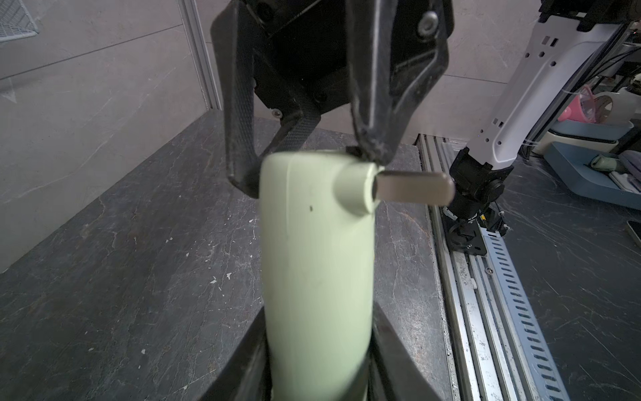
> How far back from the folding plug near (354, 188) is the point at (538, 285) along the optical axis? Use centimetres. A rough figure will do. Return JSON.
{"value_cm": 34}
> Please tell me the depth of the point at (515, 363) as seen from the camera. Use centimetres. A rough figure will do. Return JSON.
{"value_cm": 32}
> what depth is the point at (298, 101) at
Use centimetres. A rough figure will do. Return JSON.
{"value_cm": 12}
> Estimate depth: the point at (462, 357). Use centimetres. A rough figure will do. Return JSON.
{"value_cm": 32}
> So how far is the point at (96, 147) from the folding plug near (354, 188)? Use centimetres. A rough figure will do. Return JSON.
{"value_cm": 64}
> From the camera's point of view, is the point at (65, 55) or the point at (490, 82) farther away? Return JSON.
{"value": "point at (490, 82)"}
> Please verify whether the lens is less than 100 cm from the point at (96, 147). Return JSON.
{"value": true}
